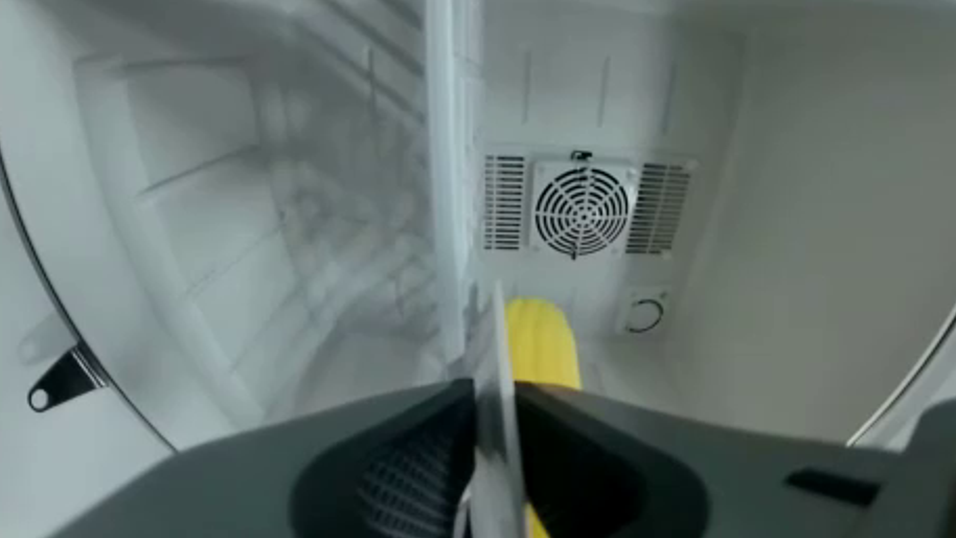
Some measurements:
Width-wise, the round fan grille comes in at 8.0 cm.
